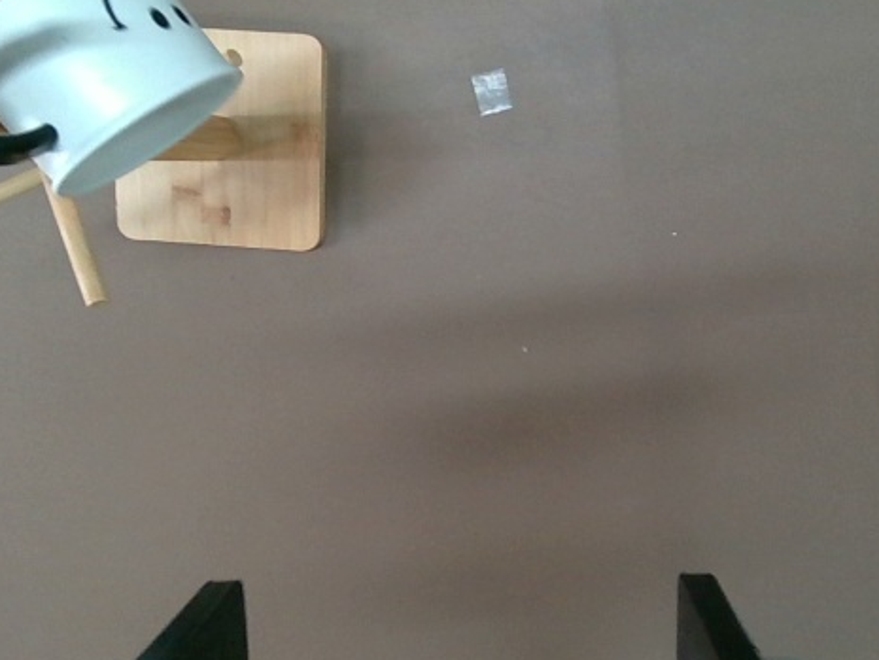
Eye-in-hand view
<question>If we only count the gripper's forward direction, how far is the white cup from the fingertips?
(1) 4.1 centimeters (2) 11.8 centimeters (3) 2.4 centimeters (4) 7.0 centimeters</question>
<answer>2</answer>
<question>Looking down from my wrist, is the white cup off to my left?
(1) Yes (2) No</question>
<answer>1</answer>
